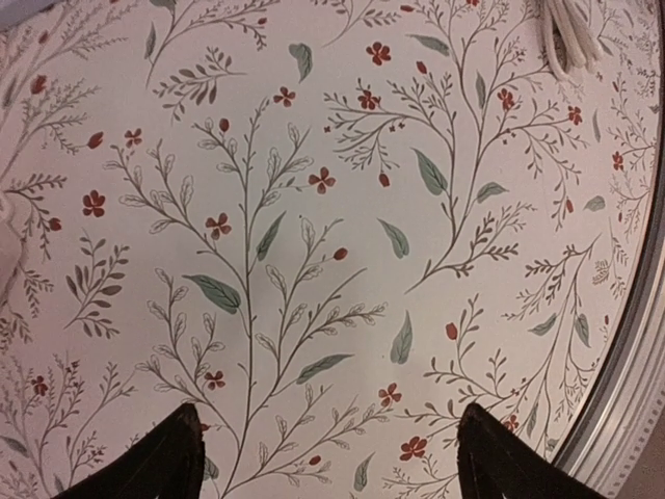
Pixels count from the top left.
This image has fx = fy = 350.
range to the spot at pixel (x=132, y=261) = 0.179 meters.
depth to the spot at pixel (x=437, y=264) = 0.204 meters.
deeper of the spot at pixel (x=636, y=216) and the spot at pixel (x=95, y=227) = The spot at pixel (x=636, y=216).
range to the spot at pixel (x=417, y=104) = 0.205 meters.
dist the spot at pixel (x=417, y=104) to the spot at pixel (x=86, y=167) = 0.206 meters.
